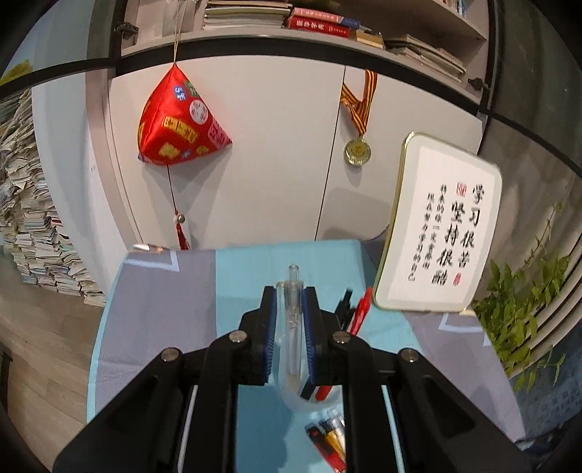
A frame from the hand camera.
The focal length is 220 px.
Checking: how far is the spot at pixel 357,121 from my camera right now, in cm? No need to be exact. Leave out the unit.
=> 42
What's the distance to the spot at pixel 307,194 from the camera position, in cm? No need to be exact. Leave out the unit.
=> 55
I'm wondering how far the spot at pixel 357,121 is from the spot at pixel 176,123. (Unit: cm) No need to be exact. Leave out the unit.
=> 36
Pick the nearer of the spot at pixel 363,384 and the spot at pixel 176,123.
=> spot at pixel 363,384
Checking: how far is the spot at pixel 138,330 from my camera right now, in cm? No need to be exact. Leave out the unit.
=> 22
